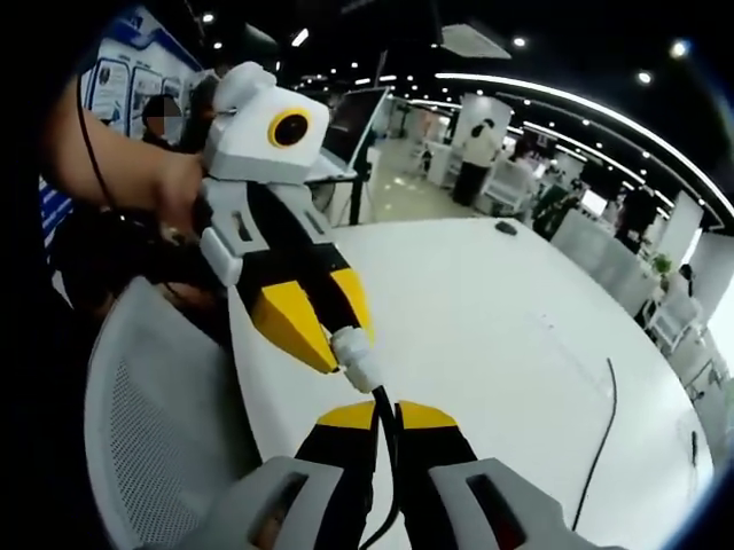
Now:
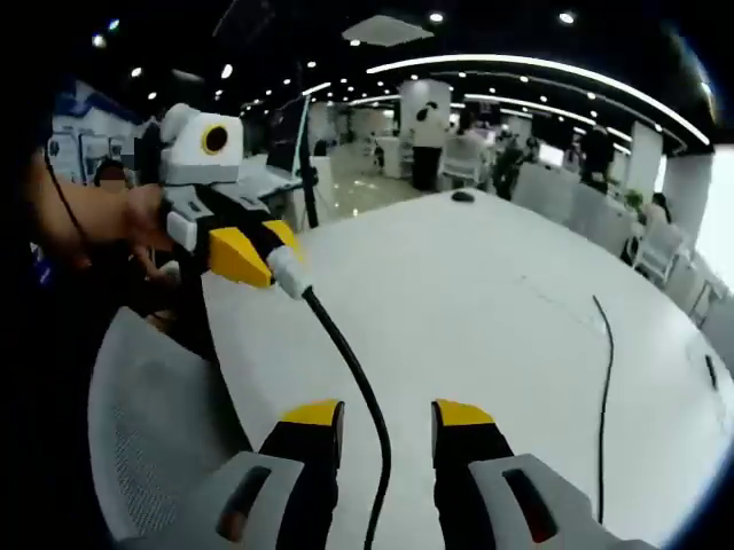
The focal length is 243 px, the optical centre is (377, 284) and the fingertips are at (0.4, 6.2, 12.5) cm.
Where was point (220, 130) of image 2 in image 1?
[299, 118]
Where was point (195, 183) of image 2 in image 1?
[248, 181]
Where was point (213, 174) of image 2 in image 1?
[275, 173]
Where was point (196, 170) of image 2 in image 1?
[254, 163]
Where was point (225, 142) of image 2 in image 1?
[301, 137]
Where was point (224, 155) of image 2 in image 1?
[295, 151]
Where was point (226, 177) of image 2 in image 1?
[291, 177]
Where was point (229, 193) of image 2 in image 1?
[291, 203]
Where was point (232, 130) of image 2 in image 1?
[314, 121]
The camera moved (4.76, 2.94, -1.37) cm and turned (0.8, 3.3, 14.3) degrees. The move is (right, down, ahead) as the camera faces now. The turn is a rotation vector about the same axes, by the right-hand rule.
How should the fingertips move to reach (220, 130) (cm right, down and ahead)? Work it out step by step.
Match in image 1: (299, 118)
Lens distortion: too large to triangulate
Depth ≈ 14.5 cm
Right of the camera ≈ -13.5 cm
Down from the camera ≈ -13.4 cm
Offset = (right, down, depth) - fingertips = (-13.5, -13.4, 14.5) - (0.4, 6.2, 12.5) = (-13.9, -19.6, 2.0) cm
Would the fingertips close on that exact spot? no
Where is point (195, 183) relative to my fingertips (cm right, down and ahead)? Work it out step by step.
Match in image 1: (248, 181)
Lens distortion: too large to triangulate
Depth ≈ 14.8 cm
Right of the camera ≈ -15.2 cm
Down from the camera ≈ -8.5 cm
Offset = (right, down, depth) - fingertips = (-15.2, -8.5, 14.8) - (0.4, 6.2, 12.5) = (-15.6, -14.7, 2.3) cm
Would the fingertips close on that exact spot? no
